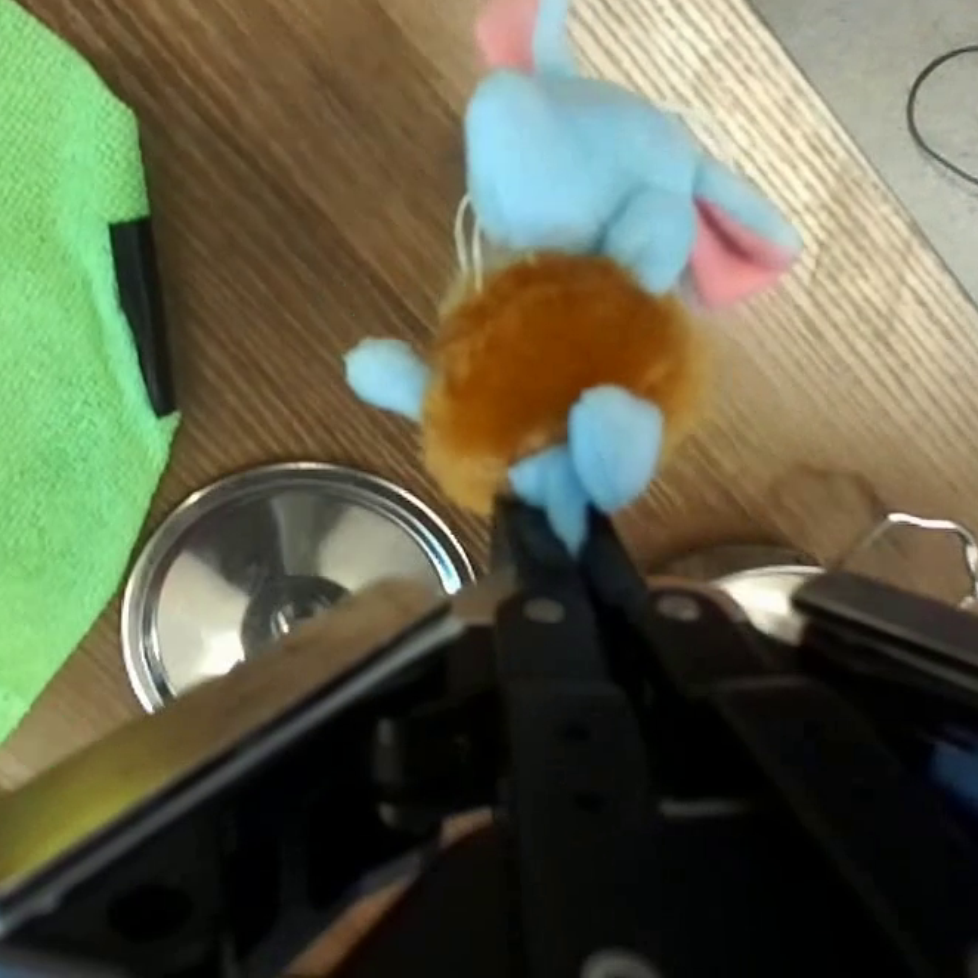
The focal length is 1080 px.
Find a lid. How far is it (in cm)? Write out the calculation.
Pixel: (296, 532)
Opposite edges: (122, 621), (421, 502)
Size in pixels = √((421 − 122)² + (621 − 502)²) = 322 px
True size ≈ 8.8 cm
Depth = focal length × true size ÷ size in pixels = 1080 × 8.8 ÷ 322 = 29.5 cm
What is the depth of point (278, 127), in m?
0.261
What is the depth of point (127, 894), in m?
0.086
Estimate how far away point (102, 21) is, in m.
0.253
